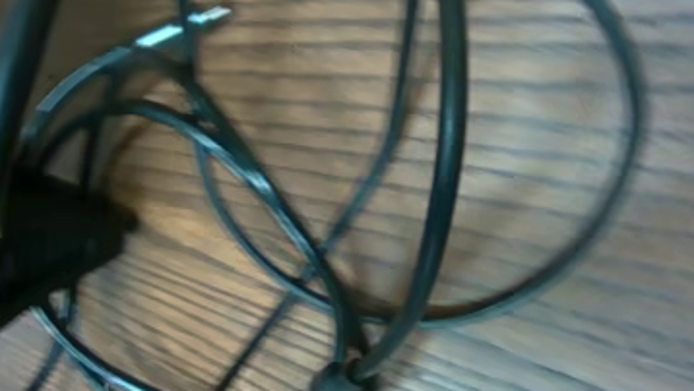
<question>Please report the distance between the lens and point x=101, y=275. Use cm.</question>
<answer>23.7 cm.</answer>
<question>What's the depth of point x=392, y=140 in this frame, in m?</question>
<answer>0.177 m.</answer>
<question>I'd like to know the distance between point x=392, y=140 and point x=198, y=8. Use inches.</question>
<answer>3.1 in.</answer>
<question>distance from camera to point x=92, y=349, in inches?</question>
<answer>9.6 in.</answer>
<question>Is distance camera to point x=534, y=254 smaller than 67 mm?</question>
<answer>No.</answer>
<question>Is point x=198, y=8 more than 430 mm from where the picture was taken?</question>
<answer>No.</answer>
